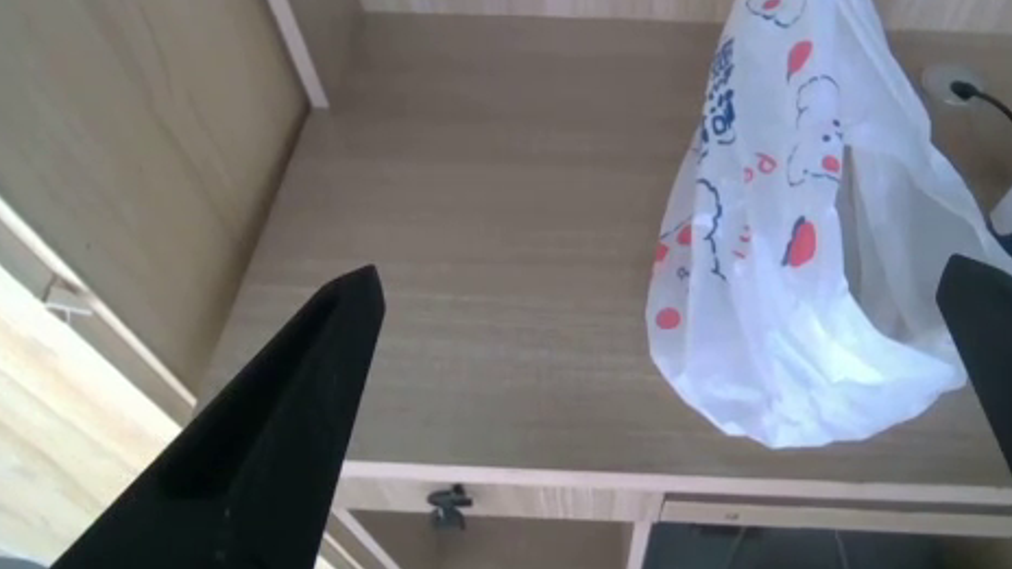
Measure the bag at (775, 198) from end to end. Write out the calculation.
True size: about 27.0 cm
Endpoints: (709, 74), (895, 423)
Size in the image = sqrt((895 - 709)^2 + (423 - 74)^2) = 395 px
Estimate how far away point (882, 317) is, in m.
0.518
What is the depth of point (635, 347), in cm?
51.1
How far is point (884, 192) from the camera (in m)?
0.561
